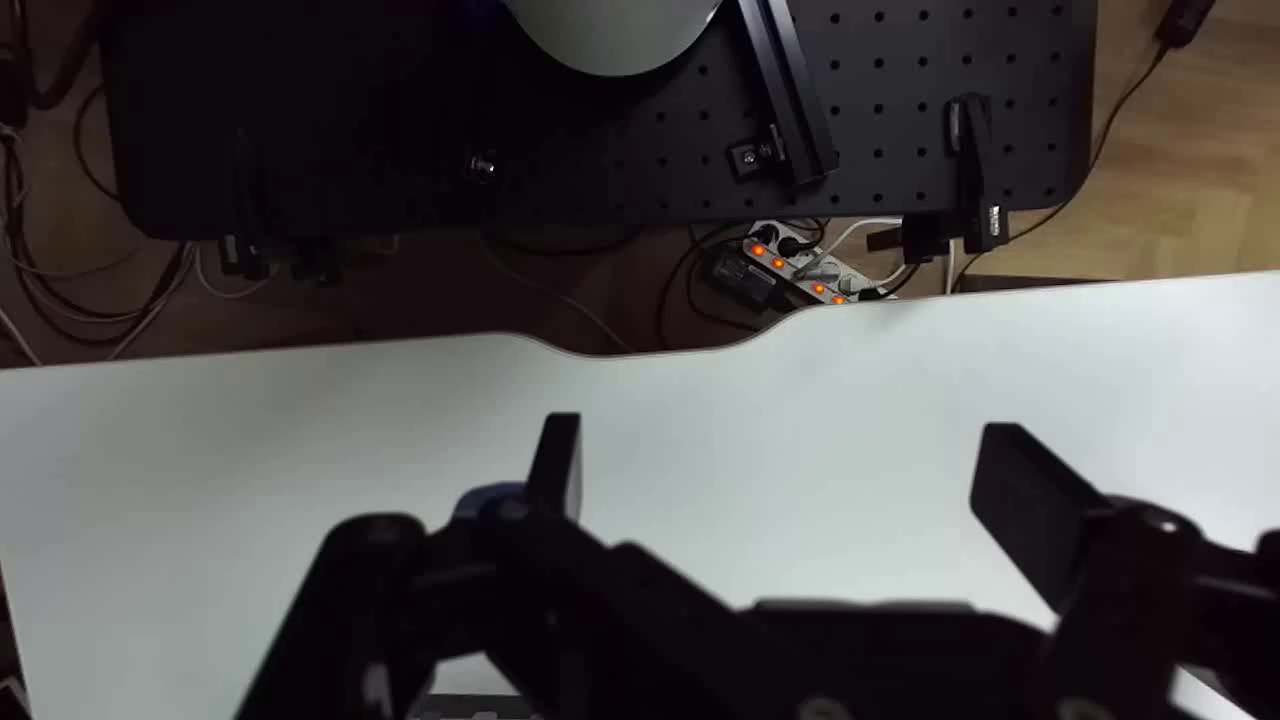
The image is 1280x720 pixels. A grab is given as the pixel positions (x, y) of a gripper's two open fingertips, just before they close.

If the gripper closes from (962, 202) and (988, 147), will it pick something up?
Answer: No

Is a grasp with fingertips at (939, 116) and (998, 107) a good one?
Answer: No

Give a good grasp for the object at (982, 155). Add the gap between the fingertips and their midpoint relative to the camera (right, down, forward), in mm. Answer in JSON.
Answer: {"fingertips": [[946, 179], [1004, 170]], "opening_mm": 45, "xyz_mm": [254, -144, 562]}

